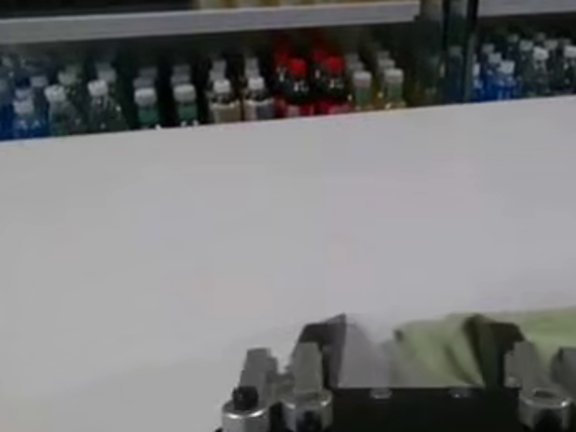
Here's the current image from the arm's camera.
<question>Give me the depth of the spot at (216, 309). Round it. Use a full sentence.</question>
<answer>The distance between the lens and the spot at (216, 309) is 26 centimeters.</answer>
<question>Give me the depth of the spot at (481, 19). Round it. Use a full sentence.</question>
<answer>The distance between the lens and the spot at (481, 19) is 134 centimeters.</answer>
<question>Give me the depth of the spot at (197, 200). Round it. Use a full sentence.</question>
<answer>The distance between the lens and the spot at (197, 200) is 33 centimeters.</answer>
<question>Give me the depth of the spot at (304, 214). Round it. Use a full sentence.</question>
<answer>The distance between the lens and the spot at (304, 214) is 32 centimeters.</answer>
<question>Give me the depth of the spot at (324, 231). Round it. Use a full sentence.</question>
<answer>The distance between the lens and the spot at (324, 231) is 30 centimeters.</answer>
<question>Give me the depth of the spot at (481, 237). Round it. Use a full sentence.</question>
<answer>The distance between the lens and the spot at (481, 237) is 29 centimeters.</answer>
